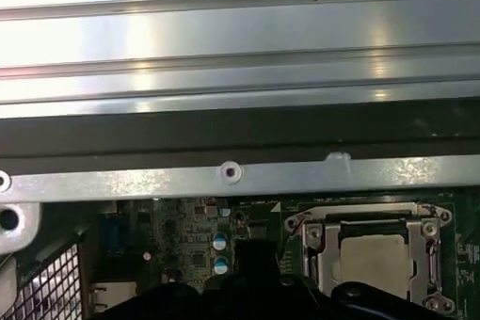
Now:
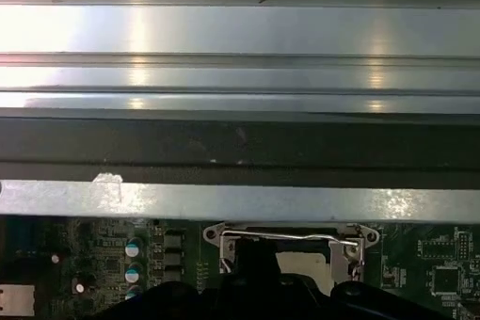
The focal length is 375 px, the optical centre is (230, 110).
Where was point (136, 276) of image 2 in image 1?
[224, 268]
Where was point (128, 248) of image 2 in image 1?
[216, 242]
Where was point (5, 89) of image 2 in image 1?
[74, 99]
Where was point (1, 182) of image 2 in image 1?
[241, 165]
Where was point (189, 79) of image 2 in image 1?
[252, 78]
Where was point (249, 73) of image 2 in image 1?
[309, 69]
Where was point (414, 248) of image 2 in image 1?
out of view
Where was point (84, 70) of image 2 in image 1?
[150, 75]
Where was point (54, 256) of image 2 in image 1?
[145, 254]
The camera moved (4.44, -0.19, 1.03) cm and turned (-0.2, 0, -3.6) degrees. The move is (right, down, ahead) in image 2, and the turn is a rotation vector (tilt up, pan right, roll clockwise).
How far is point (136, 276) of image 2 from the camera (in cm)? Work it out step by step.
In image 1: (224, 268)
Lens distortion: small
Without the rotation = (224, 268) rotated by (0.2, 0, 3.6) degrees = (214, 266)
Disparity in x = 214 - 136 = 78 px
Pixels from centre = 214 - 230 = -16 px
Depth = (focal length * move right - pixels from centre * move ahead) / disparity = (375 * 4.44 - (-16) * 1.03) / 78 = (1665 - (-16.48)) / 78 = 1681.48 / 78 = 21.6 cm
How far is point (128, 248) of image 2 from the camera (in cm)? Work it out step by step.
In image 1: (216, 242)
Lens distortion: small
Without the rotation = (216, 242) rotated by (0.2, 0, 3.6) degrees = (208, 239)
Disparity in x = 208 - 128 = 80 px
Pixels from centre = 208 - 230 = -22 px
Depth = (focal length * move right - pixels from centre * move ahead) / disparity = (375 * 4.44 - (-22) * 1.03) / 80 = (1665 - (-22.66)) / 80 = 1687.66 / 80 = 21.1 cm
